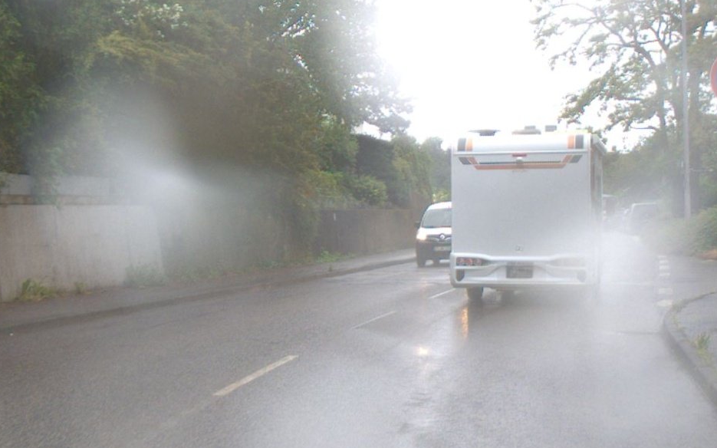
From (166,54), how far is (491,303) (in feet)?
33.2

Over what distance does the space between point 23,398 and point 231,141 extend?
62.9ft

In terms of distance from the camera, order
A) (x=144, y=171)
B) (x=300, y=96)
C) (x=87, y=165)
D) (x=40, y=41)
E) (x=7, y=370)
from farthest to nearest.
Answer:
(x=300, y=96) → (x=144, y=171) → (x=87, y=165) → (x=40, y=41) → (x=7, y=370)

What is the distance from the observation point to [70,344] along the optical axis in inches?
554

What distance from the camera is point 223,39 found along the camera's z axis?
2970cm

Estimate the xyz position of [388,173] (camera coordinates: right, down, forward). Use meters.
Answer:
(1.23, -1.99, 51.15)

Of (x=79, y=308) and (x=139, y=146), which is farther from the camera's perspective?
(x=139, y=146)

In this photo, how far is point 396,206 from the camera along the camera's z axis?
1958 inches

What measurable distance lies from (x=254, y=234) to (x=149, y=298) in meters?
12.0

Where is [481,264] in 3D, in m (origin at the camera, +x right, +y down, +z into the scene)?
(1.90, 0.60, 19.21)

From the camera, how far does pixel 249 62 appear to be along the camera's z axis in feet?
97.0

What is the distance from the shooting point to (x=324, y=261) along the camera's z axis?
34.2 metres

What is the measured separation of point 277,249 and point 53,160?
475 inches

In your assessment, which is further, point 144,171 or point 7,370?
point 144,171

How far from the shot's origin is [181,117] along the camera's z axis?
25735 mm

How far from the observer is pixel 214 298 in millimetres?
21283

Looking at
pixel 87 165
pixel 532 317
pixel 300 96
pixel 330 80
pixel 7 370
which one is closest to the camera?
pixel 7 370

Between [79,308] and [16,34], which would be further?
[79,308]

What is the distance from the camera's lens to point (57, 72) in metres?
17.0

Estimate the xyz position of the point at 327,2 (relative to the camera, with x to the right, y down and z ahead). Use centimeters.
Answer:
(-75, -516, 3024)

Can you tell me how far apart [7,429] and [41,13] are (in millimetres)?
11089

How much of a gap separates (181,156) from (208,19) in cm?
461

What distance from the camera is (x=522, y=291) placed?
19.1 m
